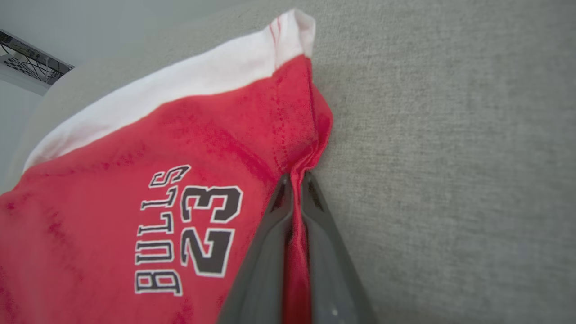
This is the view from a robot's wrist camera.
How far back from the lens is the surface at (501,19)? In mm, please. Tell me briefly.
Around 105 mm.
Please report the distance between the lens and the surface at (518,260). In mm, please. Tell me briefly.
Somewhere near 73 mm.
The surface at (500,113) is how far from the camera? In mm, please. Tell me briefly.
Depth: 90 mm.
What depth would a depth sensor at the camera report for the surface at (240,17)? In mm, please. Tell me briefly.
The camera is 218 mm from the surface at (240,17).
